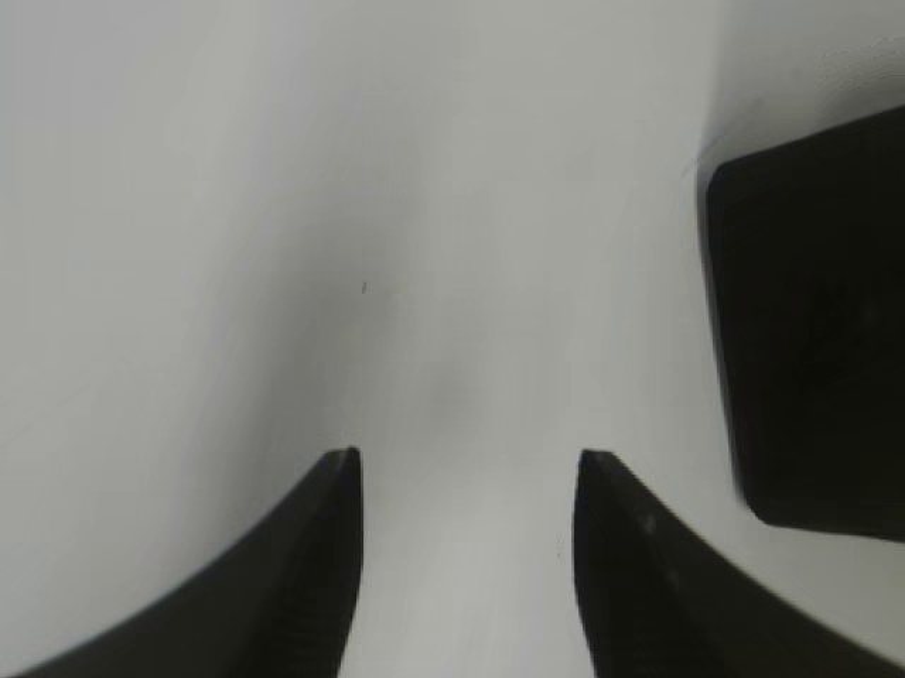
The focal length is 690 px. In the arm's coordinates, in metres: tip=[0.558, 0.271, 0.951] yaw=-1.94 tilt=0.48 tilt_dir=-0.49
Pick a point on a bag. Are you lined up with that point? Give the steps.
Bag: pixel (812, 325)
Where the gripper would land: (432, 434)
Error right in the image ≈ 0.126 m
Error up in the image ≈ 0.042 m
Image right, in the arm's axes = (cos(yaw), sin(yaw)) = (cos(-1.94), sin(-1.94)) = (-0.361, -0.933)
Image up, in the arm's axes = (-sin(yaw), cos(yaw)) = (0.933, -0.361)
Move = error right · image right + error up · image up = 0.126 · (-0.361, -0.933) + 0.042 · (0.933, -0.361) = (-0.006, -0.133) m
Target = tip + move = (0.558, 0.271) + (-0.006, -0.133) = (0.552, 0.138) m
Distance to move = √((-0.006)² + (-0.133)²) = 0.133 m
Lined up (within 0.02 m)? 0.133 ≥ 0.02, so no
